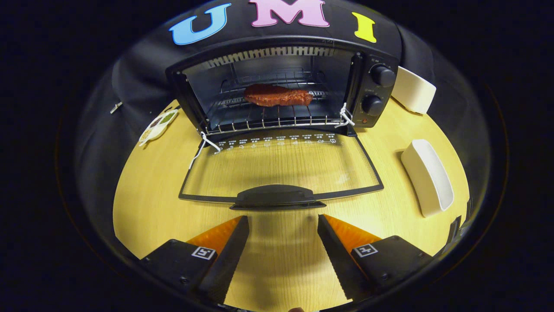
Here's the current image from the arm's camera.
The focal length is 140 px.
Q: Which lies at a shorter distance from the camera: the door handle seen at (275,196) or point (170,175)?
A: The door handle seen at (275,196)
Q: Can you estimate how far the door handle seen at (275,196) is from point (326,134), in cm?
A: 14.6 cm
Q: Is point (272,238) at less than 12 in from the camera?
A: Yes
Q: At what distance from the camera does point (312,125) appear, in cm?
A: 20.1 cm
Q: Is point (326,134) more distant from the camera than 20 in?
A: No
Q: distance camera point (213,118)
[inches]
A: 8.8 in
